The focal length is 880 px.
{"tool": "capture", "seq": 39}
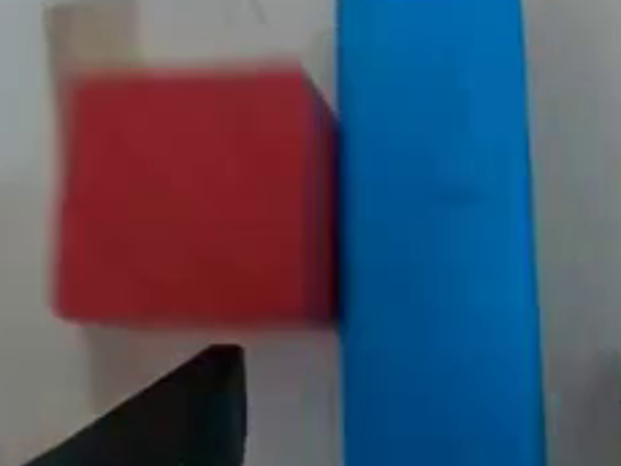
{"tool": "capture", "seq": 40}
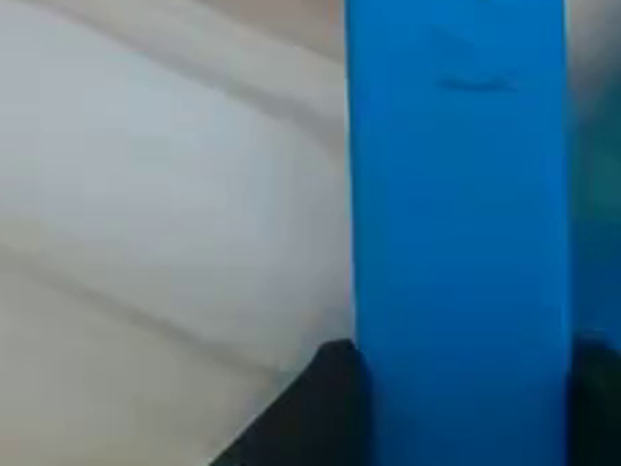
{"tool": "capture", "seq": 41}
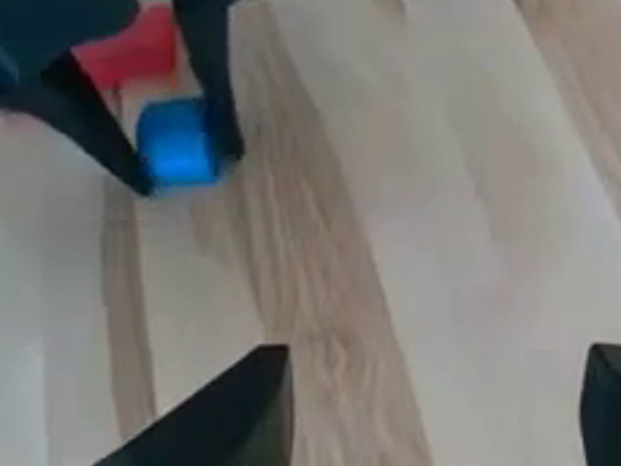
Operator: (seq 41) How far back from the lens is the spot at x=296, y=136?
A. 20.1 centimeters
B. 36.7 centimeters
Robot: B
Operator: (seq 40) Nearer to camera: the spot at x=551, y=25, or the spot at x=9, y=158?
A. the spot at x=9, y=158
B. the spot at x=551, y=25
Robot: B
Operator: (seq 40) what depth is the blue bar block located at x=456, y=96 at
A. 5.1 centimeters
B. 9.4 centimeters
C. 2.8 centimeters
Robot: B
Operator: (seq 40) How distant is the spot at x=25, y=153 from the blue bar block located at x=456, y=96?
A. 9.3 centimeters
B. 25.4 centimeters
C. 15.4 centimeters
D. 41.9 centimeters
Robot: C
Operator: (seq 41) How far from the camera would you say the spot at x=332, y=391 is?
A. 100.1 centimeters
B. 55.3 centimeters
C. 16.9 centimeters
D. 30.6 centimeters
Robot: D
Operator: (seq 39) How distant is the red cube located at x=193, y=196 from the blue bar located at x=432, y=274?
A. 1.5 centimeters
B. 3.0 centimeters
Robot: B
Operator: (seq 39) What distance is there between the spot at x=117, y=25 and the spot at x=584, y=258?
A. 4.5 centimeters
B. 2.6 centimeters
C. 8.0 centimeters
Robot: C
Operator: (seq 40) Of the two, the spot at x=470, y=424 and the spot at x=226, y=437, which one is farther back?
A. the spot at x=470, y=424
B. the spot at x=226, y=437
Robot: B
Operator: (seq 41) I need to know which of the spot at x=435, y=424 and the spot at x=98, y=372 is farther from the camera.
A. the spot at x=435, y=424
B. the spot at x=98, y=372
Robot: B
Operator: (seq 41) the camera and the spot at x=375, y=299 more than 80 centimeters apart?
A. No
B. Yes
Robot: A
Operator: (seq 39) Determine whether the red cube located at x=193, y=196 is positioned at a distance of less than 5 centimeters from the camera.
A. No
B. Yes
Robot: A
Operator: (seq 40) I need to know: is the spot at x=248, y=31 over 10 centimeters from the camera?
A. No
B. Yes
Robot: B
